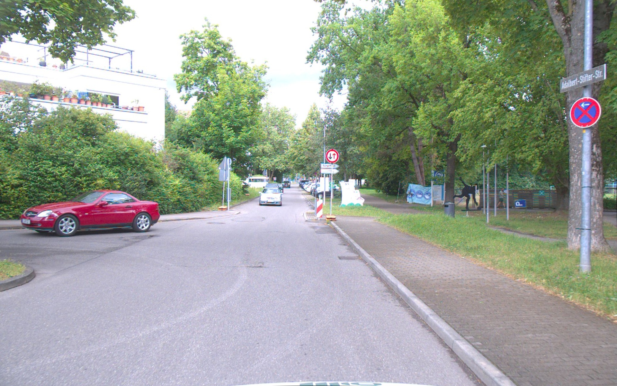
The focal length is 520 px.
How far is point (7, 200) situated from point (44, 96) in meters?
11.8

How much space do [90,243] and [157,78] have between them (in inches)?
968

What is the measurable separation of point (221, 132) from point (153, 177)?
2120 cm

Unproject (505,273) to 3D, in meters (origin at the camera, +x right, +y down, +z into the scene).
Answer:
(3.14, 1.31, 8.51)

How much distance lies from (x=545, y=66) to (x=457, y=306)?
29.8 feet

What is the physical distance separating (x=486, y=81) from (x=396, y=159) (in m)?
26.0

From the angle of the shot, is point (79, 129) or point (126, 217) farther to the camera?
point (79, 129)

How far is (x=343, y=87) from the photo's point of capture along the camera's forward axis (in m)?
40.0

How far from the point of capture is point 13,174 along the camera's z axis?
18.3 metres

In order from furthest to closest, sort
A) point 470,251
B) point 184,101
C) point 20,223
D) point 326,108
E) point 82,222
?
point 184,101 > point 326,108 > point 20,223 > point 82,222 > point 470,251

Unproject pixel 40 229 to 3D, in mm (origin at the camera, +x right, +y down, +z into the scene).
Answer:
(-7688, 1075, 14639)

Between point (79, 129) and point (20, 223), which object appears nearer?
point (20, 223)

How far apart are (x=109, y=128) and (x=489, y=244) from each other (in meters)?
18.3

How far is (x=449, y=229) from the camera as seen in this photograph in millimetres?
14433

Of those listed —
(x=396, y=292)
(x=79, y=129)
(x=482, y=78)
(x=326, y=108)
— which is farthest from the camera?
(x=326, y=108)

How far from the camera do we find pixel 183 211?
26.5 m

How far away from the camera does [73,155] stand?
20.1 meters

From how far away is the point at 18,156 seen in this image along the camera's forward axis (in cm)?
1873

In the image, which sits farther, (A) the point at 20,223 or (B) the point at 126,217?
(A) the point at 20,223

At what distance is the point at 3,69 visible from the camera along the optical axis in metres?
30.9

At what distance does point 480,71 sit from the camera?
2501 centimetres

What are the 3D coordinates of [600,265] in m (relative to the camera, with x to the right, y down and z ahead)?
(4.38, 1.10, 7.92)

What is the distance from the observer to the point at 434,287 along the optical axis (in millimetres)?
7540
